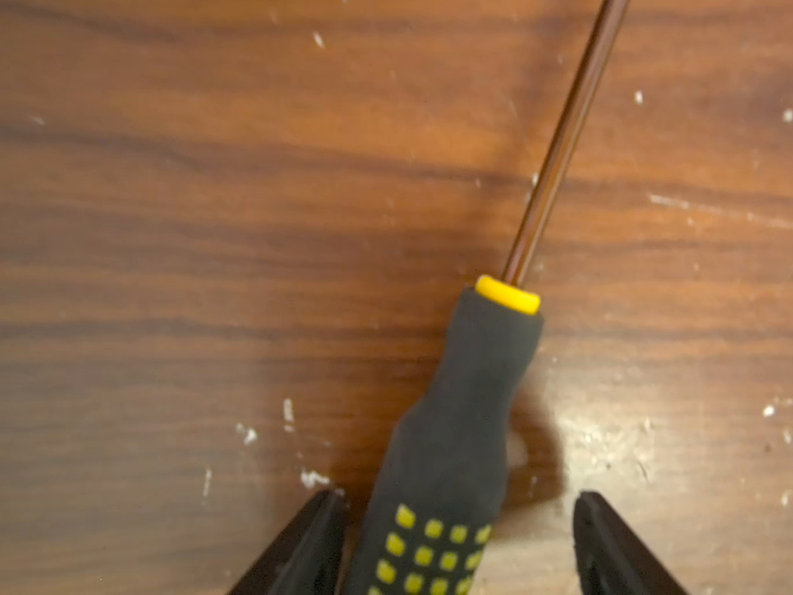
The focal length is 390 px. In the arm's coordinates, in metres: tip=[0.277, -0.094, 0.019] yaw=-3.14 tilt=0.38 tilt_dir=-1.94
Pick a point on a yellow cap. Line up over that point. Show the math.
Yellow cap: at (484, 284)
Going straight down, the gripper lands at: (453, 497)
Offset right in the image ≈ 0.005 m
Offset up in the image ≈ 0.051 m
Image right, in the arm's axes = (cos(yaw), sin(yaw)) = (cos(-3.14), sin(-3.14)) = (-1.000, -0.002)
Image up, in the arm's axes = (-sin(yaw), cos(yaw)) = (0.002, -1.000)
Move = offset right * image right + offset up * image up = 0.005 * (-1.000, -0.002) + 0.051 * (0.002, -1.000) = (-0.005, -0.051) m
Target = tip + move = (0.277, -0.094) + (-0.005, -0.051) = (0.272, -0.145) m
Distance to move = sqrt((-0.005)^2 + (-0.051)^2) = 0.051 m
Lined up before moving (within 0.02 m)? 0.051 >= 0.02, so no
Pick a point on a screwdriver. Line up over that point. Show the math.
Screwdriver: at (423, 560)
Going straight down, the gripper lands at: (453, 497)
Offset right in the image ≈ -0.008 m
Offset up in the image ≈ 0.002 m
Image right, in the arm's axes = (cos(yaw), sin(yaw)) = (cos(-3.14), sin(-3.14)) = (-1.000, -0.002)
Image up, in the arm's axes = (-sin(yaw), cos(yaw)) = (0.002, -1.000)
Move = offset right * image right + offset up * image up = -0.008 * (-1.000, -0.002) + 0.002 * (0.002, -1.000) = (0.008, -0.002) m
Target = tip + move = (0.277, -0.094) + (0.008, -0.002) = (0.285, -0.096) m
Distance to move = sqrt(0.008^2 + (-0.002)^2) = 0.008 m
Lined up before moving (within 0.02 m)? 0.008 < 0.02, so yes
